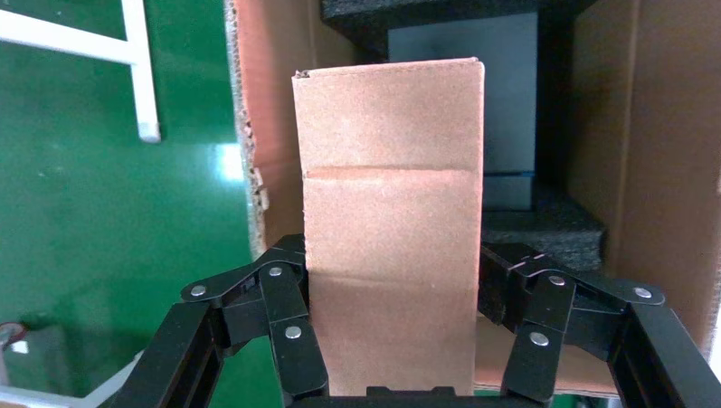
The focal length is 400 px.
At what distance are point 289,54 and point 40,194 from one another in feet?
5.122

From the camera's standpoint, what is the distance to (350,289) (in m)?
0.128

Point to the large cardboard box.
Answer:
(633, 152)

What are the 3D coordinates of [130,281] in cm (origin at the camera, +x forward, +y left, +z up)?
(143.7, 85.2, -28.9)

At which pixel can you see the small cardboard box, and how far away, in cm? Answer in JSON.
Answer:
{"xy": [390, 216], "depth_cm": 12.2}

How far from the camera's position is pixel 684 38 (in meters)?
0.270

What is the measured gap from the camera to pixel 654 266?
0.977 feet

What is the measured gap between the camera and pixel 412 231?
121mm

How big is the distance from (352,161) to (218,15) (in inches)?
46.33

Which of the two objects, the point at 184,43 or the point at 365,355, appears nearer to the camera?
the point at 365,355

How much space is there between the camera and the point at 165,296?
1.417 meters

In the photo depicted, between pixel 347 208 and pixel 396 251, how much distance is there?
0.020m

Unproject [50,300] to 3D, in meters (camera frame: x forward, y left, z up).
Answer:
(1.563, 1.258, -0.393)

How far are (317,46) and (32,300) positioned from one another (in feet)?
6.099

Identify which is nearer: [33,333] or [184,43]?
[184,43]

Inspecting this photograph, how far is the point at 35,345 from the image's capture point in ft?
5.426

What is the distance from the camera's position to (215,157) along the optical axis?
3.994 feet

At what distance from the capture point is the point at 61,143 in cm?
133.2
